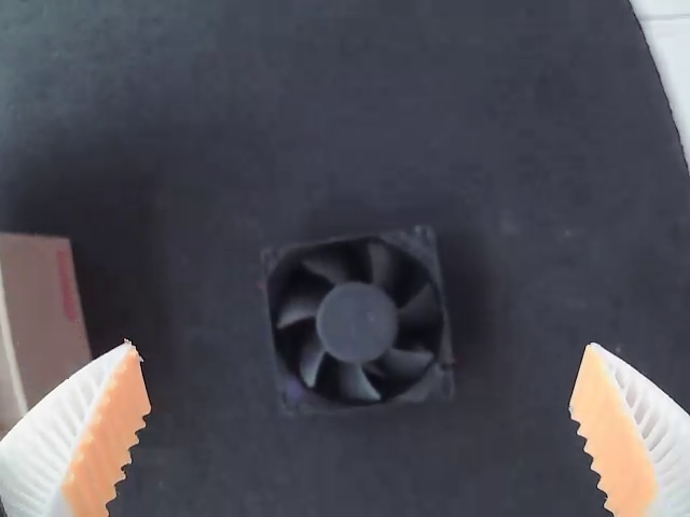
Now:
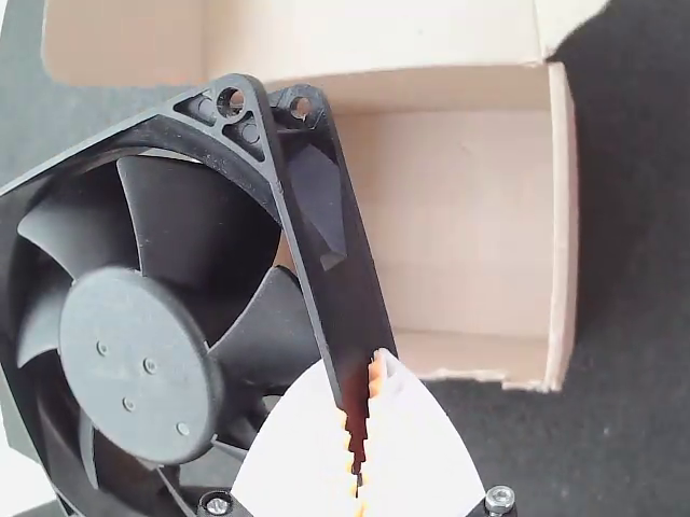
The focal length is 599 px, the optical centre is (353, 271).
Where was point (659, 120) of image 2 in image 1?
[128, 227]
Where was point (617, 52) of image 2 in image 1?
[94, 179]
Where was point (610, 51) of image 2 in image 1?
[89, 180]
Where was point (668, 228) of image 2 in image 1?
[150, 315]
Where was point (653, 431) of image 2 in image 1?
[197, 480]
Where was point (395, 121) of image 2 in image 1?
out of view
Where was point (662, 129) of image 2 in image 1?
[132, 234]
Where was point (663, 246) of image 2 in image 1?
[149, 330]
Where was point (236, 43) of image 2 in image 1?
out of view
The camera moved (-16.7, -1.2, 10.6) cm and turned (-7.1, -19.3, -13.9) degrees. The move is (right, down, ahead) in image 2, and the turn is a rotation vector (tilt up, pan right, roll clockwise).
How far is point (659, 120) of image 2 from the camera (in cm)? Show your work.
In image 1: (128, 227)
Lens distortion: too large to triangulate
Depth by eye: about 26.8 cm
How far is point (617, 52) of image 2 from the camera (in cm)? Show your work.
In image 1: (94, 179)
Lens distortion: too large to triangulate
Depth by eye: about 27.4 cm
